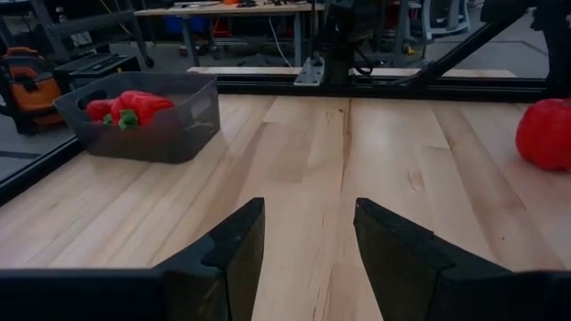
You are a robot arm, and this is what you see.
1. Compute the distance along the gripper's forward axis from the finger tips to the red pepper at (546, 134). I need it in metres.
Projected onto the approach axis, the distance from the fingertips to the red pepper at (546, 134) comes to 0.210m.
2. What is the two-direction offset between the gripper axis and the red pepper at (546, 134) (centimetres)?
To line the gripper up with the red pepper at (546, 134) in its own frame, it should move 27.3cm to the right and 2.2cm down.
